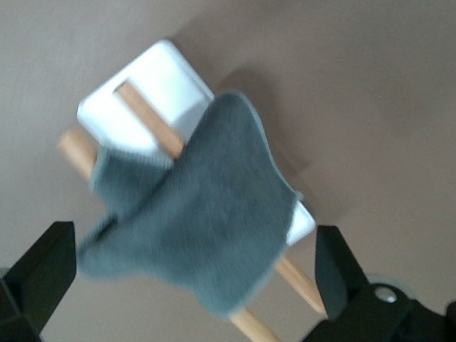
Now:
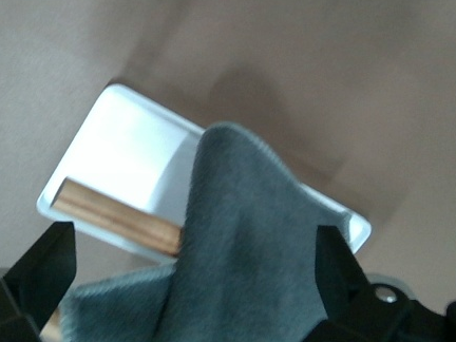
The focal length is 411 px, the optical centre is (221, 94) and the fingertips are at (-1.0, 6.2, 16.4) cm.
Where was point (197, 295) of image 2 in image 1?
[185, 182]
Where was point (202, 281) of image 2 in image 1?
[189, 176]
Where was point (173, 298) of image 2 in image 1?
[167, 180]
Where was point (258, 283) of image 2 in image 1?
[224, 197]
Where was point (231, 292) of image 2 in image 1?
[205, 193]
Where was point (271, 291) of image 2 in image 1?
[230, 206]
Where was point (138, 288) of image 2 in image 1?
[147, 166]
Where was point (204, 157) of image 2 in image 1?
[215, 105]
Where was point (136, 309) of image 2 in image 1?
[144, 176]
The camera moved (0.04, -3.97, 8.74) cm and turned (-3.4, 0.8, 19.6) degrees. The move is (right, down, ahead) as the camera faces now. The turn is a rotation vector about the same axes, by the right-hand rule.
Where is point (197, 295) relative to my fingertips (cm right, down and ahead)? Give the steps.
Match in image 1: (185, 182)
Lens distortion: small
Corrected for the turn = (185, 182) rotated by (3.4, -0.8, -19.6) degrees = (207, 165)
Disparity in y = 165 - 295 = -130 px
Pixels from centre = 165 - 94 = 71 px
Depth = (focal length · move down - pixels from centre · move ahead) / disparity = (411 · (-3.97) - 71 · 8.74) / (-130) = (-1631.67 - 620.54) / (-130) = -2252.21 / (-130) = 17.3 cm
Right of the camera = (x - centre x) · depth / focal length = (197 - 221) · 17.3 / 411 = -1.0 cm
Down from the camera = (y - centre y) · depth / focal length = (295 - 94) · 17.3 / 411 = 8.5 cm
From the fingertips = (right, down, depth) - fingertips = (-1.0, 8.5, 17.3) - (-1.0, 6.2, 16.4) = (0.0, 2.3, 0.9) cm
Between the fingers? no
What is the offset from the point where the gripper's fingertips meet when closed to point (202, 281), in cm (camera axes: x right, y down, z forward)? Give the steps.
Match in image 1: (189, 176)
Lens distortion: small
Corrected for the turn = (189, 176) rotated by (3.4, -0.8, -19.6) degrees = (209, 158)
Disparity in y = 158 - 281 = -123 px
Pixels from centre = 158 - 94 = 64 px
Depth = (focal length · move down - pixels from centre · move ahead) / disparity = (411 · (-3.97) - 64 · 8.74) / (-123) = (-1631.67 - 559.36) / (-123) = -2191.03 / (-123) = 17.8 cm
Right of the camera = (x - centre x) · depth / focal length = (202 - 221) · 17.8 / 411 = -0.8 cm
Down from the camera = (y - centre y) · depth / focal length = (281 - 94) · 17.8 / 411 = 8.1 cm
From the fingertips = (right, down, depth) - fingertips = (-0.8, 8.1, 17.8) - (-1.0, 6.2, 16.4) = (0.2, 1.9, 1.4) cm
Between the fingers? no
